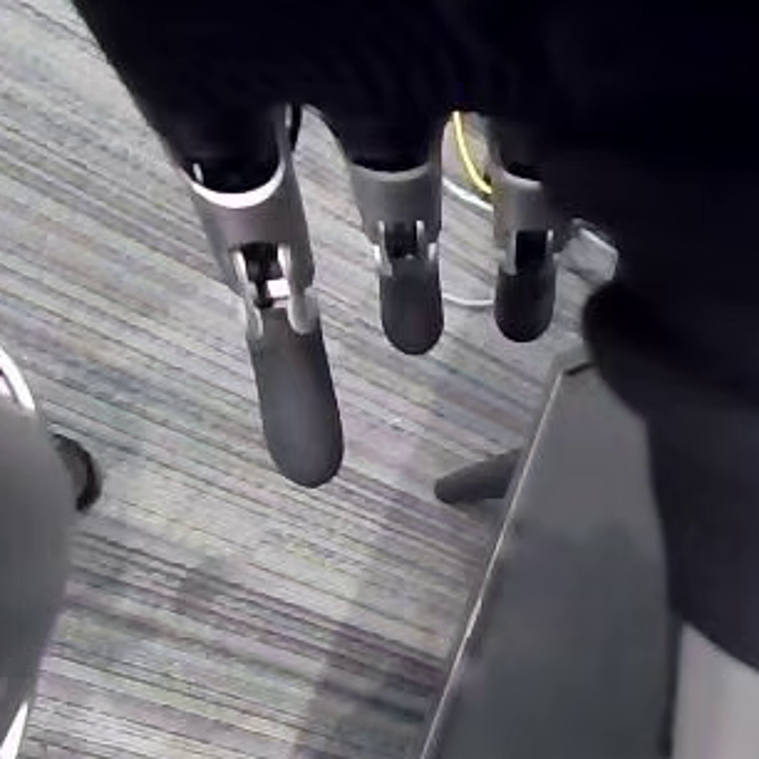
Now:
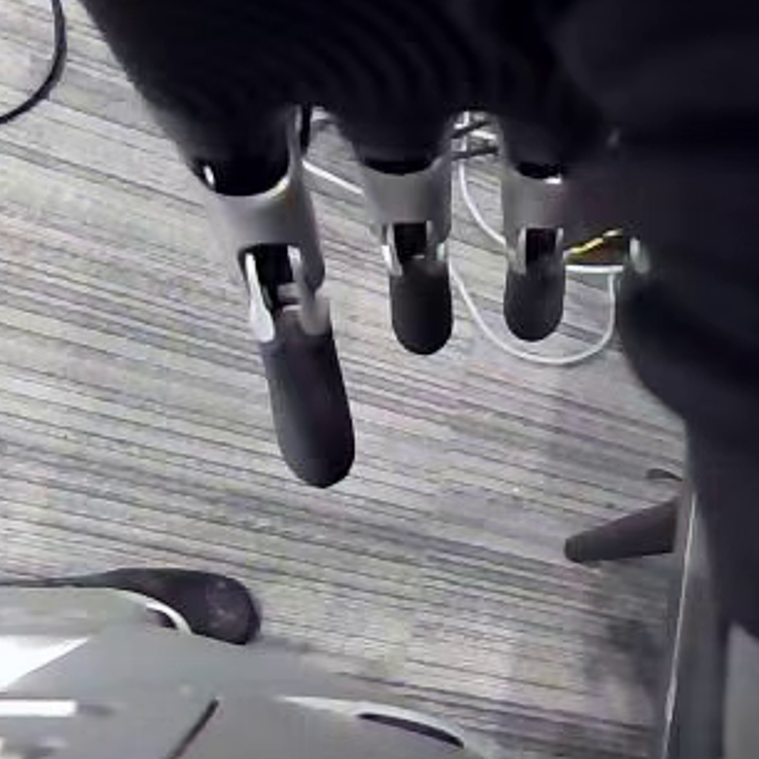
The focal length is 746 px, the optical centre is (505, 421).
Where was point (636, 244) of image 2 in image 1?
on the gripper
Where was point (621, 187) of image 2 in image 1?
on the gripper
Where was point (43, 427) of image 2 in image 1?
out of view
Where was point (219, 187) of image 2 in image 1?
on the gripper
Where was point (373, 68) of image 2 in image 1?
on the gripper
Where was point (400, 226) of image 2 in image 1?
on the gripper
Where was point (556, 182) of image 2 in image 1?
on the gripper
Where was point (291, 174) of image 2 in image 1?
on the gripper
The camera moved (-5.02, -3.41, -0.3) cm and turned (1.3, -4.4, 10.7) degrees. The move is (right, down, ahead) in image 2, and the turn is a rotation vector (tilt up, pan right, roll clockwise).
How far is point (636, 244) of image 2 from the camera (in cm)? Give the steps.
Same point in image 1: it moves with the camera, so can't triangulate
Depth by eye: about 7.4 cm
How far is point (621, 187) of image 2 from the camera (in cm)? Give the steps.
Same point in image 1: it moves with the camera, so can't triangulate
Depth by eye: about 7.1 cm
